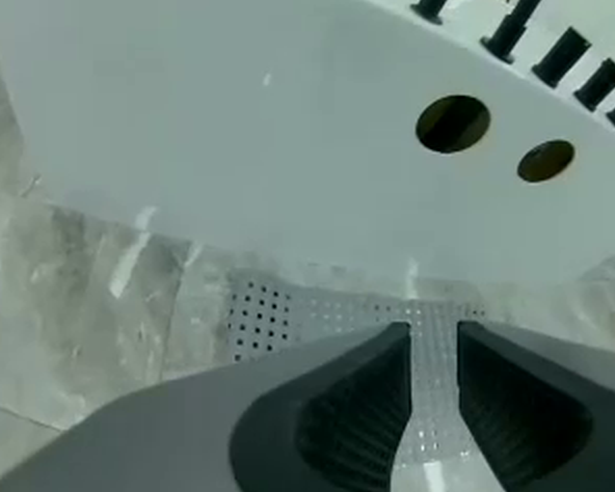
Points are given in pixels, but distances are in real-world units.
distance between pixel (429, 102) and pixel (293, 17):
19 centimetres
camera range to pixel (293, 17):
28 centimetres
depth reading for pixel (298, 281):
72 centimetres
estimated 3D distance, pixel (206, 279) to pixel (298, 281):
19 centimetres
